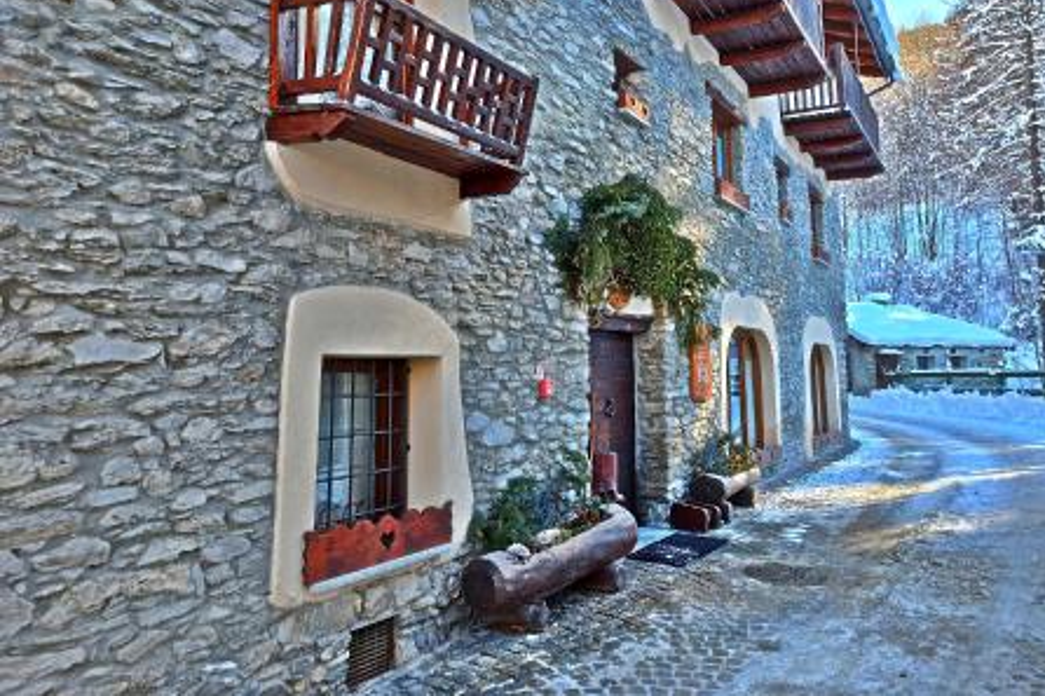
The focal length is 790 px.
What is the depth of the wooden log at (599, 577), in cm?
582.2
